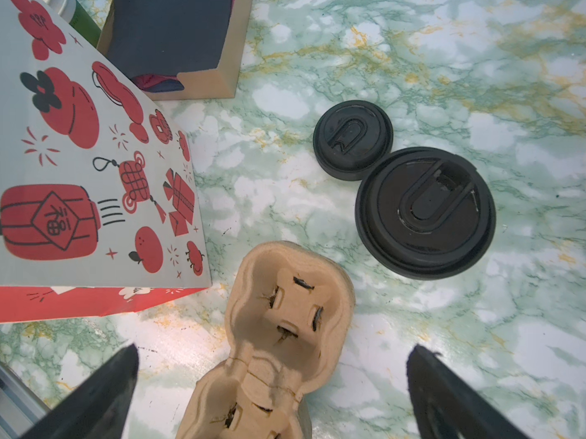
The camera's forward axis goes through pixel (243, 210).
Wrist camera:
Vector, fingertips to the brown cup carrier, camera axes x right, y down, z forward, inches.

(1.1, 1.4, 7.1)

what's the x/y/z offset of the black lid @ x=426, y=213 from the fingertips in inches? camera axes: x right, y down, z forward

(4.1, -1.8, 3.4)

